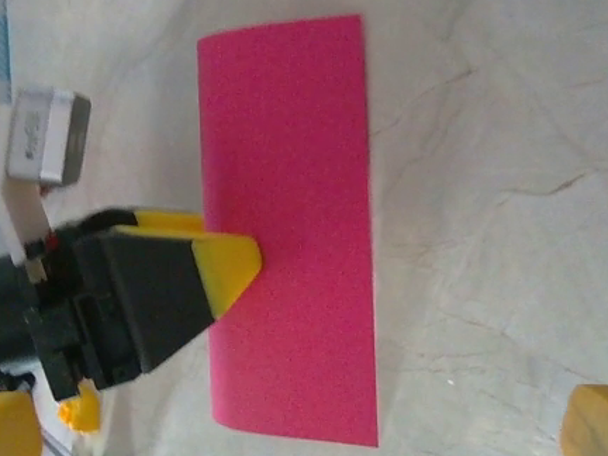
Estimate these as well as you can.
<question>How far is the sheet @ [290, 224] from my fingertips? I need it in metres.</question>
<answer>Roughly 0.169 m.</answer>
